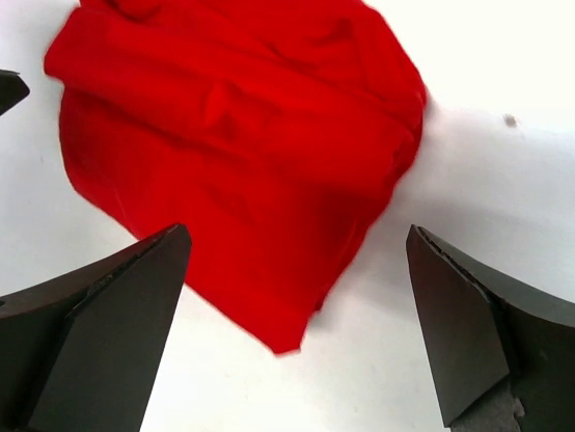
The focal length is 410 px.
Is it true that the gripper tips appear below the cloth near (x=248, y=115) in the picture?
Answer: Yes.
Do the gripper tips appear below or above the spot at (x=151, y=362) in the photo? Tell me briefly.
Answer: The gripper tips appear above the spot at (x=151, y=362) in the photo.
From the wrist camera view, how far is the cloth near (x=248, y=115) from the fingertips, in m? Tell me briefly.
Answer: The cloth near (x=248, y=115) is 0.113 m away.
